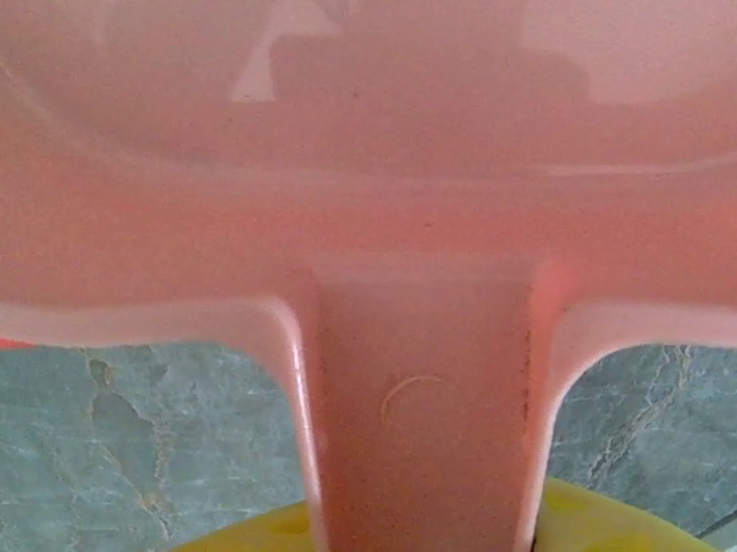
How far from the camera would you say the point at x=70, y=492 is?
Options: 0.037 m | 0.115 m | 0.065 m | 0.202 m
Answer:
0.202 m
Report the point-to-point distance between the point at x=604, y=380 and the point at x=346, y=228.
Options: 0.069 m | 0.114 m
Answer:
0.114 m
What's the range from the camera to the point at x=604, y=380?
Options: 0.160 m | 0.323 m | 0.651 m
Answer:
0.160 m
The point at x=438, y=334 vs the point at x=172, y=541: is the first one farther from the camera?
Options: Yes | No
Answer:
No
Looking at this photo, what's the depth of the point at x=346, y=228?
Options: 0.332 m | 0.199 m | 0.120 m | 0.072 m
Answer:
0.072 m
